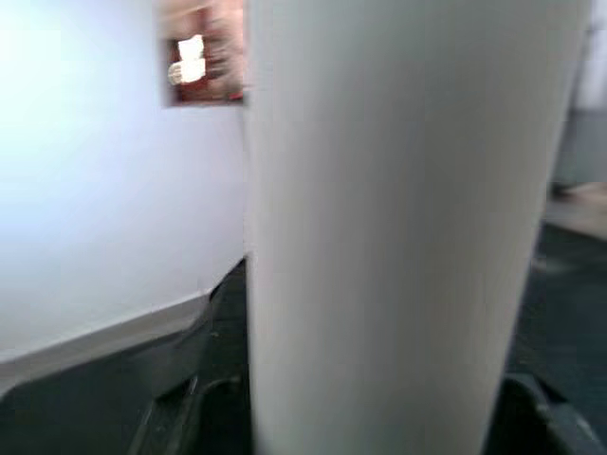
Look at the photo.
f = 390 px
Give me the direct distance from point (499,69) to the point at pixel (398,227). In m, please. about 0.022 m
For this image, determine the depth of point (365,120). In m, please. about 0.049 m
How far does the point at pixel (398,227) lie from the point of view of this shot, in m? about 0.050 m
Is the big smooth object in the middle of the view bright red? No, the big smooth object in the middle is a pale grey or off-white colour.
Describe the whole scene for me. A smooth, pale grey object fills the middle of the view, very close to the camera, and dark gripper parts show at the bottom on either side of it. Behind it are a white wall on the left with a reddish-brown item near the top and a dark surface below. The image is blurry, so the background on the right is hard to make out.
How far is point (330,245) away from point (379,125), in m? about 0.017 m
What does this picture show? It shows a blurry close-up of a smooth, pale grey object between dark gripper parts, with a white wall and a dark surface behind it.
